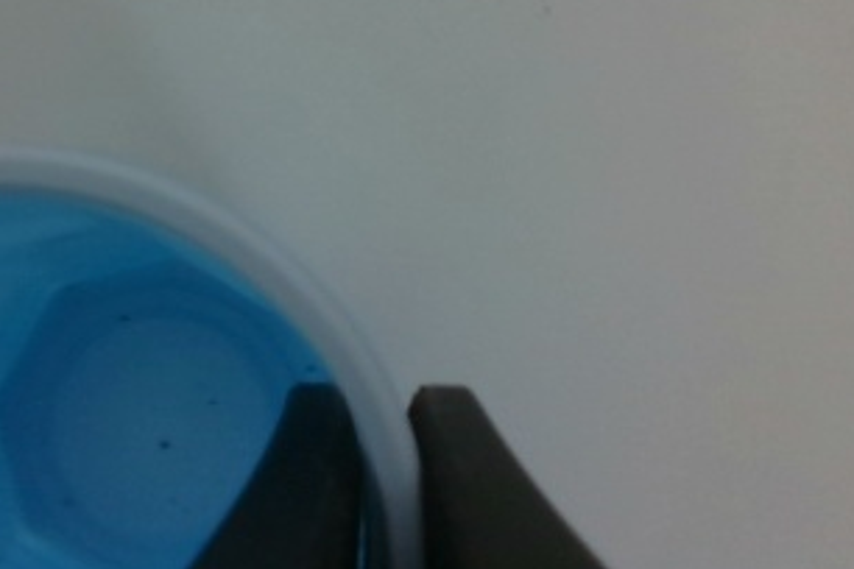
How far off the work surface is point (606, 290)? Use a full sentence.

Relative to the work surface, the height of point (606, 290) is 0 mm.

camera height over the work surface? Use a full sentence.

The lens's height over the work surface is 196 mm.

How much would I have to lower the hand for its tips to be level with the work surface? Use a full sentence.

To bring its tips level with the work surface, the hand must descend 77 mm.

